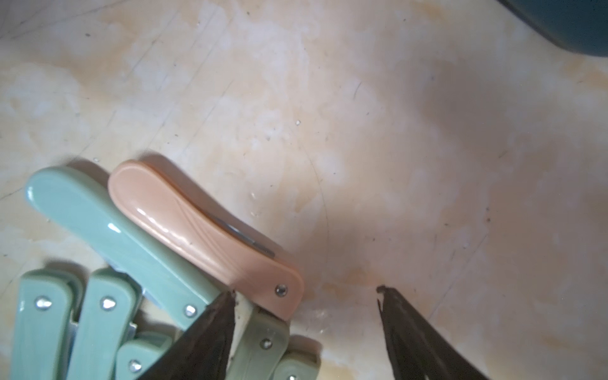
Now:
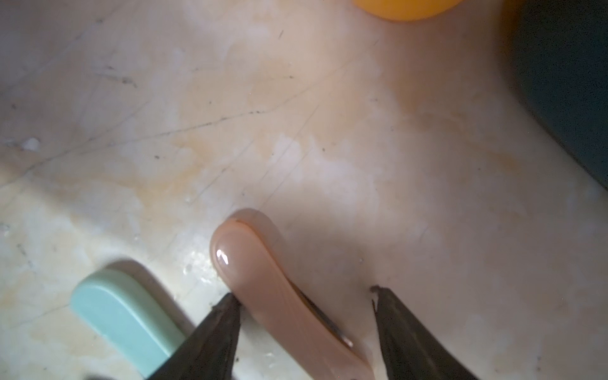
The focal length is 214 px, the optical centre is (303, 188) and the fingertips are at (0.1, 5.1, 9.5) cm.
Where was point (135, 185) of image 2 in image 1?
[70, 65]
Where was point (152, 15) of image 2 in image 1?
out of view
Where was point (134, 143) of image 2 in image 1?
[64, 22]
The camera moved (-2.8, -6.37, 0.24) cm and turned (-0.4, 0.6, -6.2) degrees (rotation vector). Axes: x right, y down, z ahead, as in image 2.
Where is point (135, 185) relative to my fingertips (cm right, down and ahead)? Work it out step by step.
Match in image 1: (70, 65)
Lens distortion: small
Without the rotation = (70, 65) rotated by (0.4, -0.6, 6.2) degrees = (79, 37)
Shift in y = 37 − 185 = -148 px
Pixels from centre = 37 − 188 = -151 px
Depth = (focal length × move down − pixels from centre × move ahead) / shift = (214 × (-6.37) − (-151) × 0.24) / (-148) = (-1363.18 − (-36.24)) / (-148) = -1326.94 / (-148) = 9.0 cm
Right of the camera = (x − centre x) × depth / focal length = (135 − 303) × 9.0 / 214 = -7.1 cm
Down from the camera = (y − centre y) × depth / focal length = (185 − 188) × 9.0 / 214 = -0.1 cm
Offset = (right, down, depth) − fingertips = (-7.1, -0.1, 9.0) − (0.1, 5.1, 9.5) = (-7.2, -5.2, -0.5) cm
Between the fingers? no
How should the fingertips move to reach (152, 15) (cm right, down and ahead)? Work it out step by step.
Match in image 1: out of view, so can't triangulate
Estimated depth ≈ 8.9 cm
Right of the camera ≈ -6.3 cm
Down from the camera ≈ -6.7 cm
Offset = (right, down, depth) − fingertips = (-6.3, -6.7, 8.9) − (0.1, 5.1, 9.5) = (-6.4, -11.8, -0.6) cm
Between the fingers? no
